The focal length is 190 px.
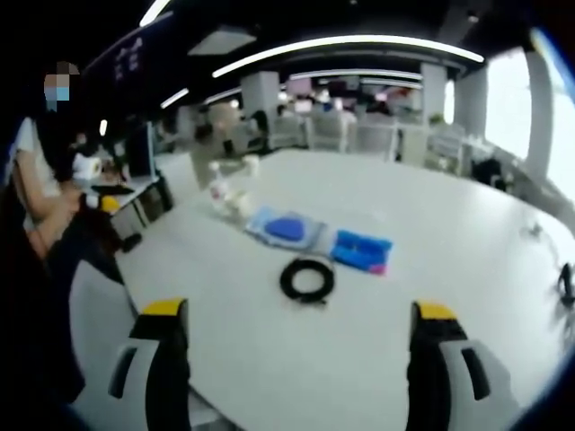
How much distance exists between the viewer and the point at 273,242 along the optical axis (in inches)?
18.21

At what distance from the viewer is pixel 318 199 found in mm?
638

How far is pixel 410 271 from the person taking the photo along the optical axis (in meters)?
0.349

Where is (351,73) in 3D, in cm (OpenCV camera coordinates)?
(165.2, -433.0, 426.0)

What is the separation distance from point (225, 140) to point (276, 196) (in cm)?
507.4

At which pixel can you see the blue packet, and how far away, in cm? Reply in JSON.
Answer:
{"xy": [362, 250], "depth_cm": 39.9}

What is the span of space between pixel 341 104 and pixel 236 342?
3.570m

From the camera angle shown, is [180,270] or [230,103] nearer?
[180,270]

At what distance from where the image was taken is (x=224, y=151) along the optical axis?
15.994 feet

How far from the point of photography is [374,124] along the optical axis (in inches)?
56.54

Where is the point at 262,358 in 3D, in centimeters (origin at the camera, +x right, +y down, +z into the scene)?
(-5.2, 22.0, 23.9)

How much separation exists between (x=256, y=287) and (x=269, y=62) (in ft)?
19.392

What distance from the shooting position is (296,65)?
14.165 ft

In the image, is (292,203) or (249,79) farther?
(249,79)

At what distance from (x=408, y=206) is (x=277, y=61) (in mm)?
5650

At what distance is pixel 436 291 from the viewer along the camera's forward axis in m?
0.293

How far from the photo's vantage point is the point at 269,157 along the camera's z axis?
114.0 cm

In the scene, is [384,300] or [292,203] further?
[292,203]

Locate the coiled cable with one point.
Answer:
[306, 278]
